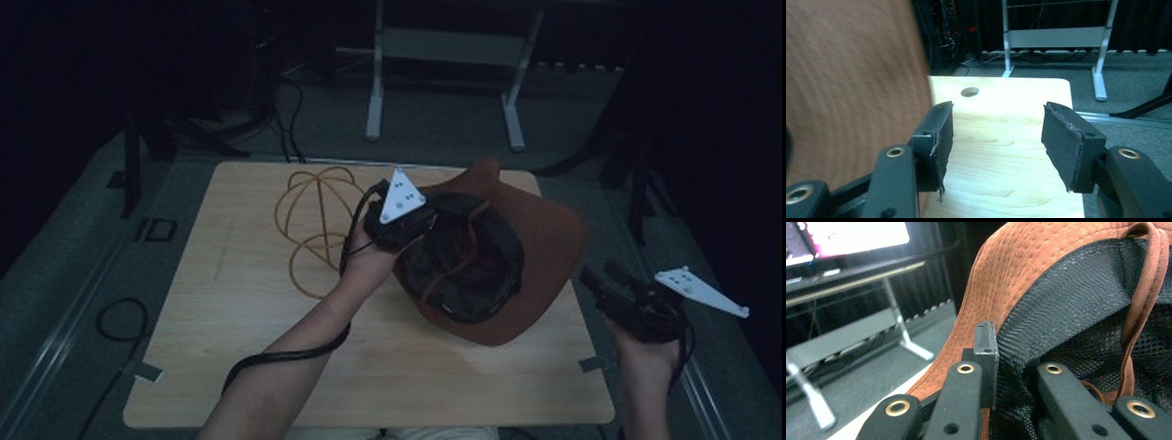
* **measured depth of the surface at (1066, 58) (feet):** 6.5
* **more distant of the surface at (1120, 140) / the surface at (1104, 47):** surface at (1104, 47)
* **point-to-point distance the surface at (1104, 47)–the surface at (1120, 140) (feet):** 2.5
